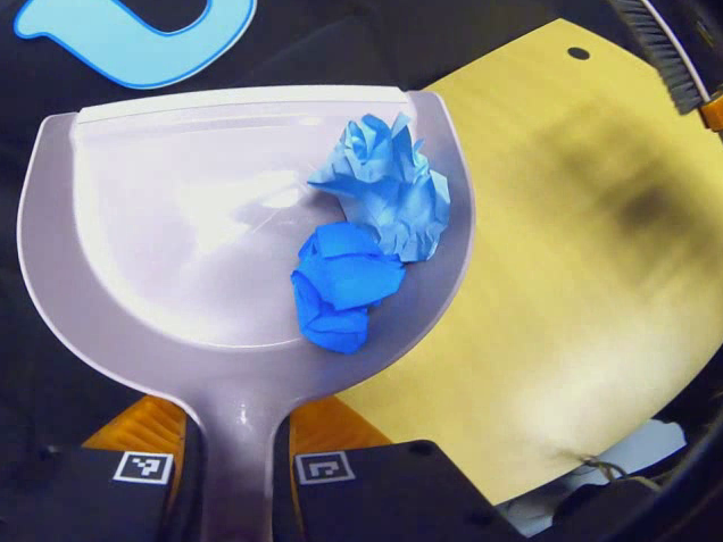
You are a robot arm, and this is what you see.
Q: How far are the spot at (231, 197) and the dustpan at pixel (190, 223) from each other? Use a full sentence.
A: The segment joining the spot at (231, 197) and the dustpan at pixel (190, 223) has a length of 25 mm.
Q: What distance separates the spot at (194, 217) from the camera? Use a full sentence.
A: The spot at (194, 217) appears at a camera distance of 161 mm.
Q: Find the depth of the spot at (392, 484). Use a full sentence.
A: Measured from the camera, the spot at (392, 484) is 80 mm away.
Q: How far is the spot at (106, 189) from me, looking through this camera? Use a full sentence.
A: Measured from the camera, the spot at (106, 189) is 145 mm away.
